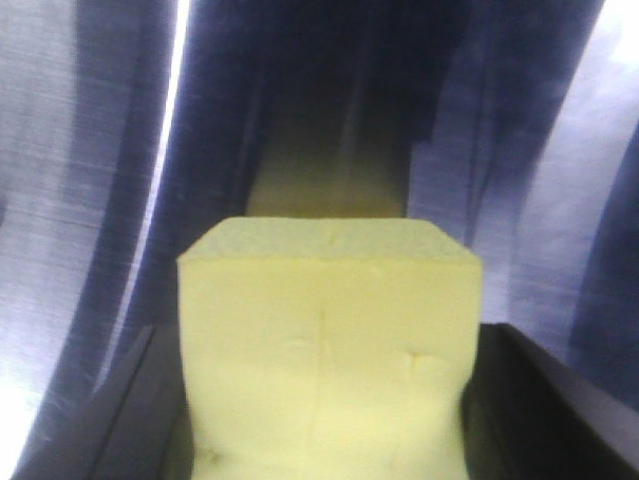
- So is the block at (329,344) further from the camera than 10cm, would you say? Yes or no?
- no
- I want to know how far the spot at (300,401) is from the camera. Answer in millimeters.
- Around 88mm.
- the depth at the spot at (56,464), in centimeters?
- Around 7cm.
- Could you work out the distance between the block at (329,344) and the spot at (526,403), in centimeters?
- 3cm
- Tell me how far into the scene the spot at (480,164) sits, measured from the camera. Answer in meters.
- It's roughly 0.14m from the lens.
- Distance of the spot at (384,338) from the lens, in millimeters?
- The spot at (384,338) sits about 87mm away.
